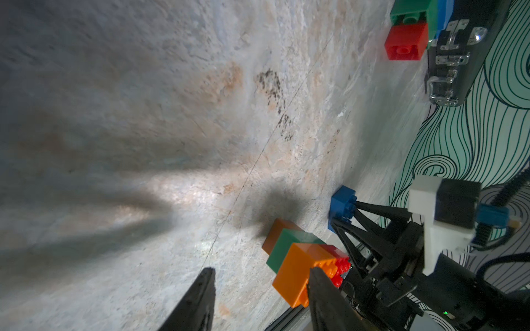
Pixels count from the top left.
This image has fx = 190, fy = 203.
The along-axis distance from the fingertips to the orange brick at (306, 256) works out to 2.4 cm.
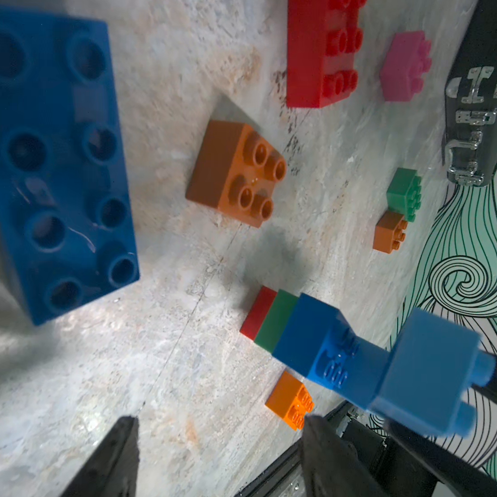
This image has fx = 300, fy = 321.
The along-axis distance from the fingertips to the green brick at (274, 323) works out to 7.2 cm.
